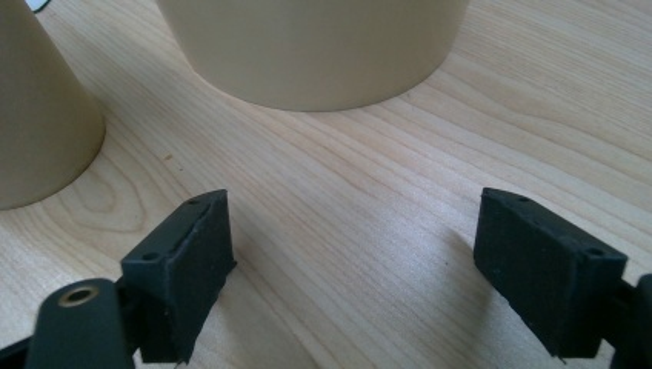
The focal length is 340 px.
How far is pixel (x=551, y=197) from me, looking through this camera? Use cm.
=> Maybe 11.3 cm.
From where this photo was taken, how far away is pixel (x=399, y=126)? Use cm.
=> It's 12.8 cm away.
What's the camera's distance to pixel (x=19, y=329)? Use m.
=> It's 0.090 m away.
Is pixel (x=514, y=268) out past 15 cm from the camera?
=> no
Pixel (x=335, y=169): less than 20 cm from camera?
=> yes
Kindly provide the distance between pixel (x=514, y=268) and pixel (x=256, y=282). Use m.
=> Roughly 0.068 m in a straight line.
